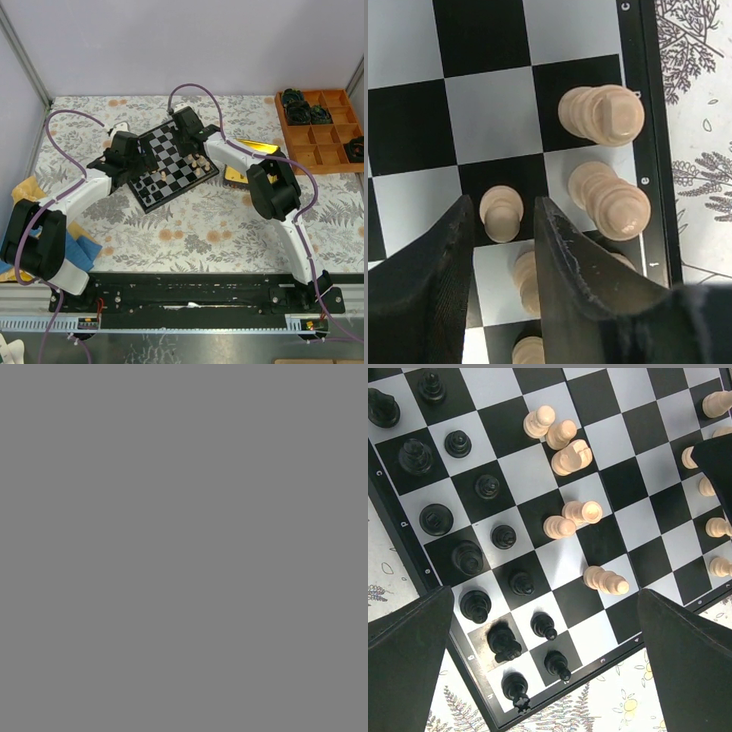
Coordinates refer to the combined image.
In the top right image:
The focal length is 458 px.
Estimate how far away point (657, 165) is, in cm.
16.9
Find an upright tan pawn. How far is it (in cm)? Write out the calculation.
Pixel: (502, 211)
Edges: (495, 240), (506, 186)
Size in pixels = √((506 − 495)² + (240 − 186)²) = 55 px
Real size ≈ 2.0 cm
Depth = focal length × real size ÷ size in pixels = 458 × 2.0 ÷ 55 = 16.7 cm
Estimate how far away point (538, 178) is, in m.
0.168
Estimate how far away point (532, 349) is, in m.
0.168
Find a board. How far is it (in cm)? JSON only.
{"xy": [382, 39], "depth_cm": 16.2}
